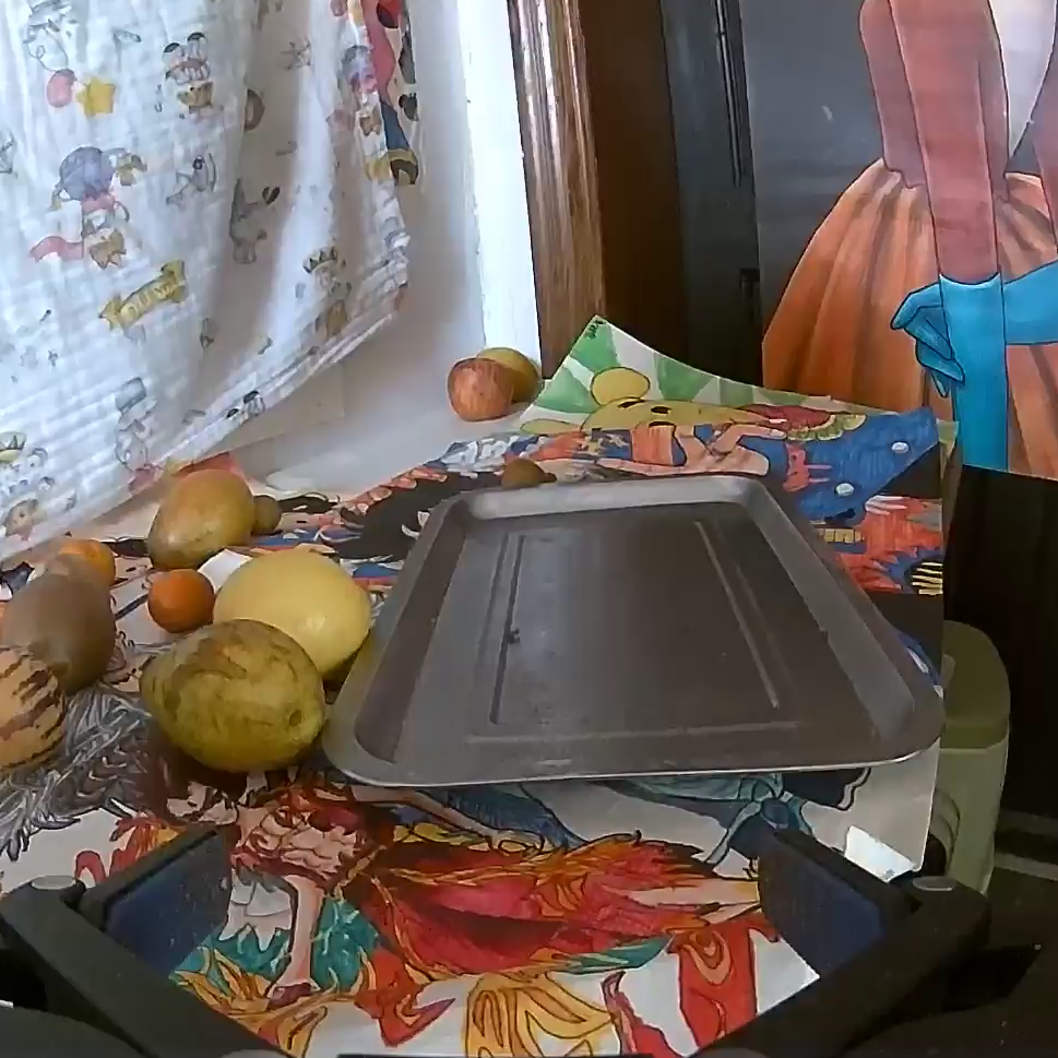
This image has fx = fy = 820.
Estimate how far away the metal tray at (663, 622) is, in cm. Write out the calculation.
True span ≈ 20.5 cm
Edges: (370, 640), (880, 616)
Apparent span = √((880 − 370)² + (640 − 616)²) = 511 px
Distance = focal length × true span / apparent span = 820 × 20.5 / 511 = 32.9 cm
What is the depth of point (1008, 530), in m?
0.81
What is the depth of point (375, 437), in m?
0.71
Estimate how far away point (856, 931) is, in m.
0.09
